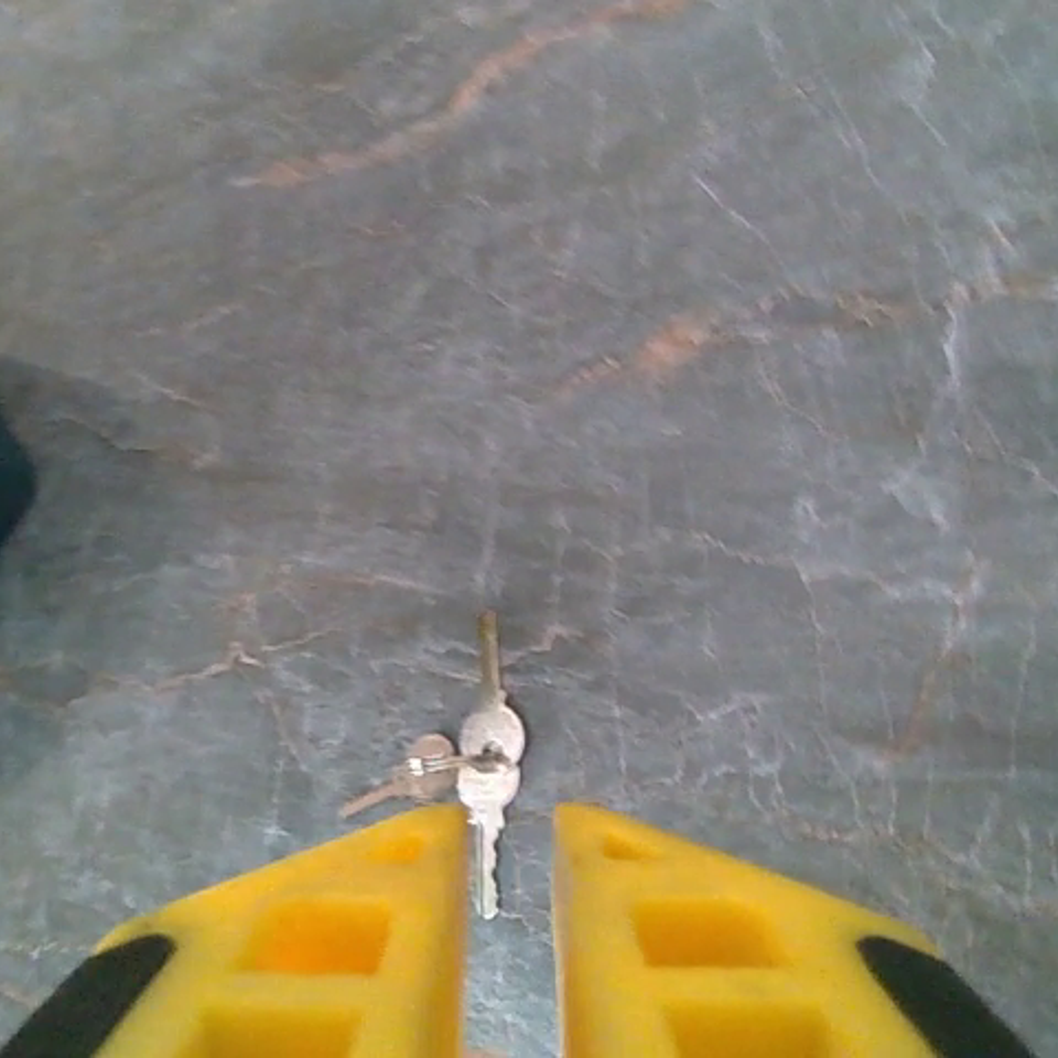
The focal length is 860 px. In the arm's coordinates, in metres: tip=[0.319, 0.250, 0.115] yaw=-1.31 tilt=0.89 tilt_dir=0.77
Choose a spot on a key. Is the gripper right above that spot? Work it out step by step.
Key: at (490, 781)
Where the gripper would land: (762, 812)
Offset right in the image: about -0.062 m
Offset up in the image: about 0.006 m
Image right, in the arm's axes = (cos(yaw), sin(yaw)) = (cos(-1.31), sin(-1.31)) = (0.258, -0.966)
Image up, in the arm's axes = (-sin(yaw), cos(yaw)) = (0.966, 0.258)
Move = offset right * image right + offset up * image up = -0.062 * (0.258, -0.966) + 0.006 * (0.966, 0.258) = (-0.010, 0.061) m
New position = tip + move = (0.319, 0.250) + (-0.010, 0.061) = (0.309, 0.311) m
Length of the move = sqrt((-0.010)^2 + 0.061^2) = 0.062 m
Lined up (within 0.02 m)? 0.062 >= 0.02, so no
